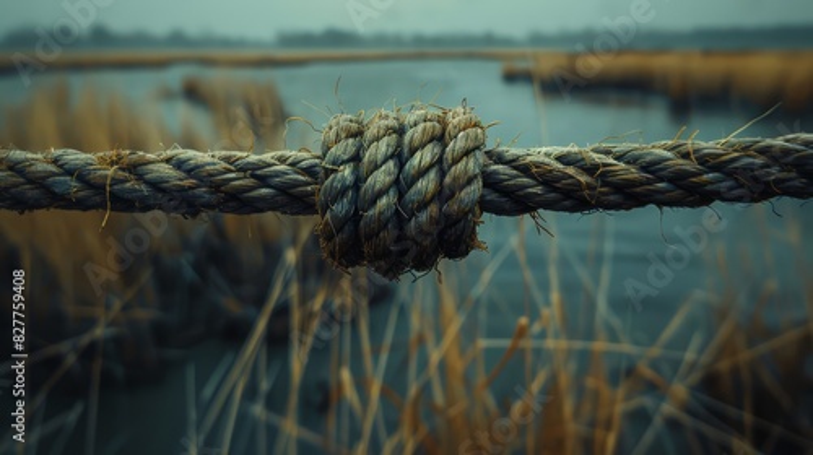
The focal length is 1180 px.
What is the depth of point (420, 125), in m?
0.53
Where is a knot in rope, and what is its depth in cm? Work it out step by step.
Location: (400, 189)
Endpoints: (324, 251), (482, 124)
Size in pixels = sqrt((482 - 324)^2 + (251 - 124)^2) = 203 px
Physical size ≈ 9.0 cm
Distance = focal length * physical size / size in pixels = 1180 * 9.0 / 203 = 52.3 cm
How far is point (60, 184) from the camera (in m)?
0.56
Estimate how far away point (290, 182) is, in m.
0.54
